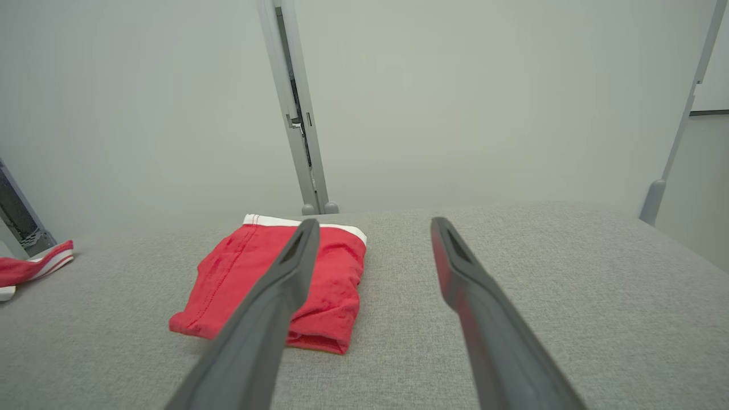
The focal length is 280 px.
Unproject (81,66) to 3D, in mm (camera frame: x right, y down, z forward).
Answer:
(-749, -365, 709)

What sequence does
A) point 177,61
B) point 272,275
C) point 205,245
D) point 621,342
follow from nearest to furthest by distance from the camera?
point 272,275, point 621,342, point 205,245, point 177,61

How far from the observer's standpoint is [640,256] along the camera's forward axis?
309mm

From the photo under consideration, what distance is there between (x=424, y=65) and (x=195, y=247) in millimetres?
608

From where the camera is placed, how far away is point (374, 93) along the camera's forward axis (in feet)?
2.282

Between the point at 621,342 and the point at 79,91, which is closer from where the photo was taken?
the point at 621,342

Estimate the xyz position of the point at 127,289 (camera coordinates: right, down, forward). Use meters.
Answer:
(-0.292, 0.106, 0.341)

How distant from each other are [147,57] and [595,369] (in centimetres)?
100.2

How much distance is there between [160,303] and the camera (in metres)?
0.311

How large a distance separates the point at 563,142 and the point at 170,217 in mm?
1166

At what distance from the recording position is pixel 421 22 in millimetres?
623

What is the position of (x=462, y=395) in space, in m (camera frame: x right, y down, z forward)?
(0.070, 0.136, 0.197)

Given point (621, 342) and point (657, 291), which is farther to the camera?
point (657, 291)

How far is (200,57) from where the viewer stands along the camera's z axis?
0.687 m

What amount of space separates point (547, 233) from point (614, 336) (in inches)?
6.43

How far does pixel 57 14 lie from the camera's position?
65.3 cm

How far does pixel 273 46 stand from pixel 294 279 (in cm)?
73.6

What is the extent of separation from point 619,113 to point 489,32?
395mm

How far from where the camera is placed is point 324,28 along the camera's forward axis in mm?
643

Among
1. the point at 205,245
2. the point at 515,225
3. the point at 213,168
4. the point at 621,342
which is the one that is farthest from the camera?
the point at 213,168

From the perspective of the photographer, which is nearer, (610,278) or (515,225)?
(610,278)

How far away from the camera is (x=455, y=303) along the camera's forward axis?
8.4 cm

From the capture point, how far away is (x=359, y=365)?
224 mm
